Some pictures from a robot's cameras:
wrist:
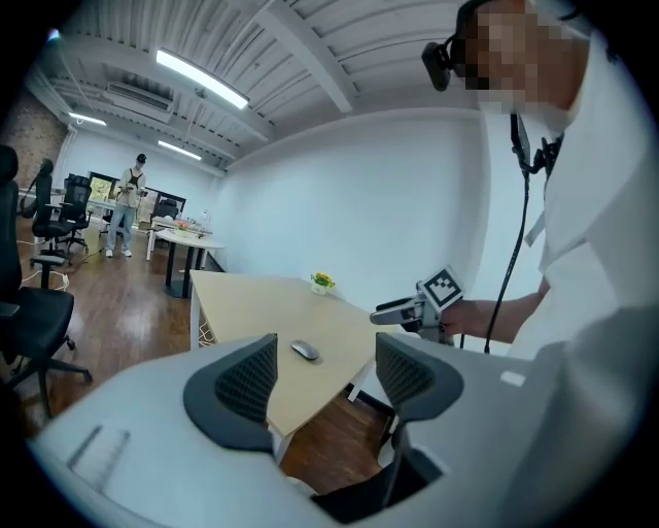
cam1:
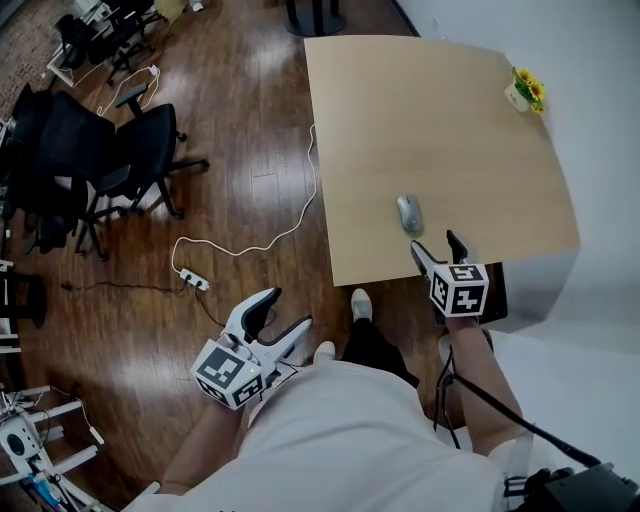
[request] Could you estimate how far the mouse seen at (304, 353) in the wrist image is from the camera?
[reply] 46.1 cm
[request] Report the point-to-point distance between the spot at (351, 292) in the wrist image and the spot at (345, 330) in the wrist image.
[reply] 54.1 cm
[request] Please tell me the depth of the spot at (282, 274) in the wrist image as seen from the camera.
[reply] 178.8 cm
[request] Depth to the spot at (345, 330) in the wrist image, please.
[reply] 75.3 cm
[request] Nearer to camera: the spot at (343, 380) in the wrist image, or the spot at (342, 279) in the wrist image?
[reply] The spot at (343, 380) in the wrist image
